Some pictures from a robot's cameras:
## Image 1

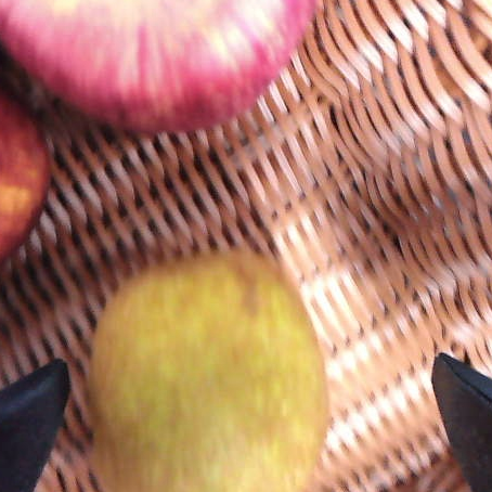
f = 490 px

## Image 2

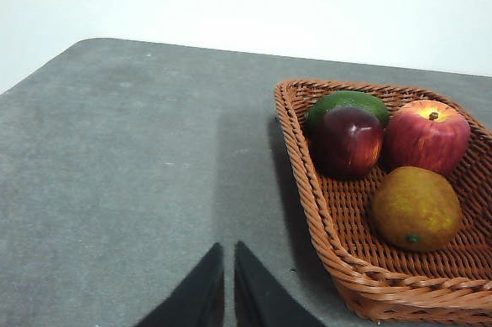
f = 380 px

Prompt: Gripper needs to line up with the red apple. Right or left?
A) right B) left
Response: A

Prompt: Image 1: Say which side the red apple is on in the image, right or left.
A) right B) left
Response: B

